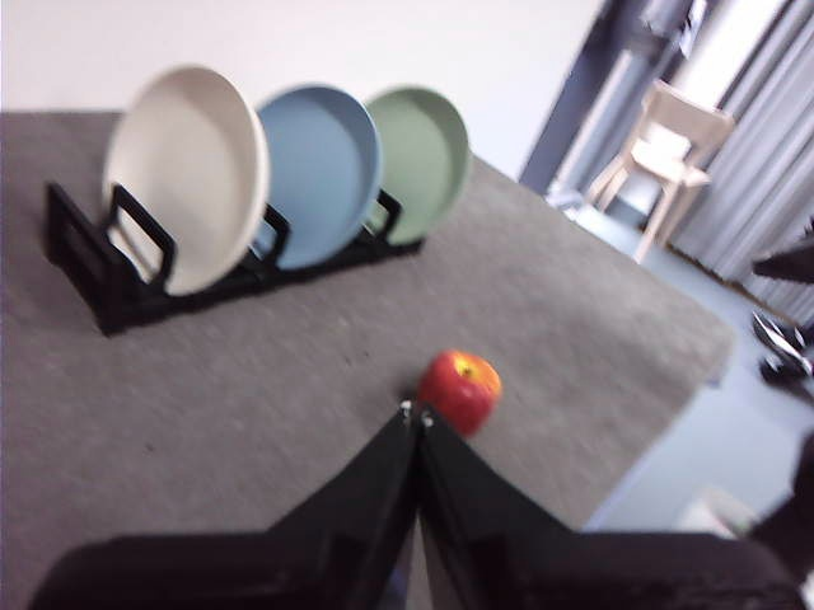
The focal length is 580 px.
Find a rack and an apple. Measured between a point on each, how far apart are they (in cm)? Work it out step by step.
Rack: at (89, 259), depth ≈ 49.6 cm
Apple: at (459, 390), depth ≈ 48.1 cm
Difference across the image ≈ 33.4 cm
Depth difference = 49.6 − 48.1 = 1.5 cm
Straight-line distance = √(difference across the image² + depth difference²) = √(33.4² + 1.5²) = 33.4 cm
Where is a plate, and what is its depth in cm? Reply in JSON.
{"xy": [187, 176], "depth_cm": 54.4}
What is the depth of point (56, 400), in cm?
42.2
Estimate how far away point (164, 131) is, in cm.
54.8
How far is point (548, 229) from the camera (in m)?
0.98
